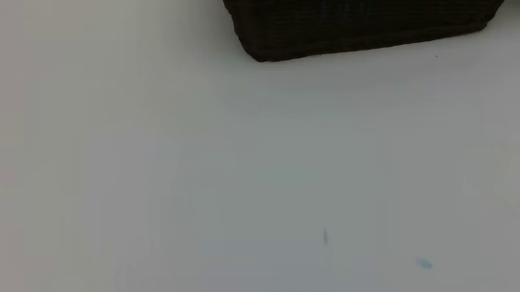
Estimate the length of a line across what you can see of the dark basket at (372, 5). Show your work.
Actual size: about 22.7 cm
Opposite edges: (229, 11), (495, 11)
Size in the image = 495 - 229 = 266 px
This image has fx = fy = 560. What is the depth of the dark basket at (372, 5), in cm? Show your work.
Depth = focal length * actual size / size in the image = 560 * 22.7 / 266 = 47.8 cm
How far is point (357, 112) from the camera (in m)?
0.46
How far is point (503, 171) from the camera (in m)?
0.41
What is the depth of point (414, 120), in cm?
44.6
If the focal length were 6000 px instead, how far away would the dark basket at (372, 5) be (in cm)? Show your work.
Depth = focal length * actual size / size in the image = 6000 * 22.7 / 266 = 512.0 cm
